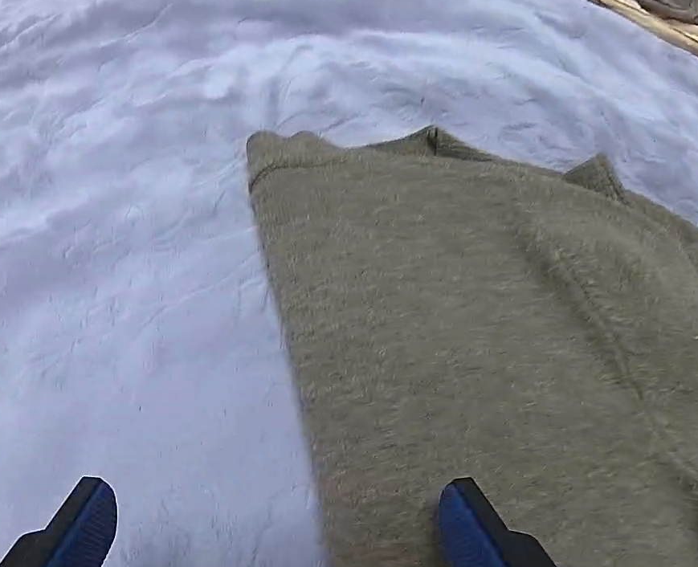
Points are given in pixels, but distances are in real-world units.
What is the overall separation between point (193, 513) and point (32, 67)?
0.296 m

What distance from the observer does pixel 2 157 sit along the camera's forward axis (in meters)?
0.227

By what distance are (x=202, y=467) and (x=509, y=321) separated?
13.6 cm

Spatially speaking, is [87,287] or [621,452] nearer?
[621,452]

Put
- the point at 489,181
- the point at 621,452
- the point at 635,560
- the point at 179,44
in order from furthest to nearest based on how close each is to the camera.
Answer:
the point at 179,44 → the point at 489,181 → the point at 621,452 → the point at 635,560

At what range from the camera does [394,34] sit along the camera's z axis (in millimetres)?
310

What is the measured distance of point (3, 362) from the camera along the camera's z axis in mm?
176

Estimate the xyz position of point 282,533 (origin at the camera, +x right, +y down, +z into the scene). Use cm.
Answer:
(-2.2, 8.8, 15.9)

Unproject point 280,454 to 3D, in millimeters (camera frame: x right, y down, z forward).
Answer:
(-25, 63, 175)

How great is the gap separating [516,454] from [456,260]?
87 mm

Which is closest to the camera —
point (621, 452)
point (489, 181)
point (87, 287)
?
point (621, 452)

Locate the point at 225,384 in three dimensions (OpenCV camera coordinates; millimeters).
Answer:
(-48, 39, 186)

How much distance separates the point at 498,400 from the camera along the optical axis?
0.593ft

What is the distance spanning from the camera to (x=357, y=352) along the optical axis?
0.191m

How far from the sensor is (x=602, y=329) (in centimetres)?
19.9

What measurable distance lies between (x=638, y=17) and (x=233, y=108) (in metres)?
0.424

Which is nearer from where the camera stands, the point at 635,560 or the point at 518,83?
the point at 635,560

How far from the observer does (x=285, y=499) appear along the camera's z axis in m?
0.166

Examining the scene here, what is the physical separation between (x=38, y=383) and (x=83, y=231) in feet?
0.253

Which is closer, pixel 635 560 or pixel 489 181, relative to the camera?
pixel 635 560

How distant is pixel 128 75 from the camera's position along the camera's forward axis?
271 mm

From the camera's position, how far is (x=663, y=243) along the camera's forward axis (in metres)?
0.237

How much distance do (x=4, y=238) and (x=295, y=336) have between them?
0.155 m
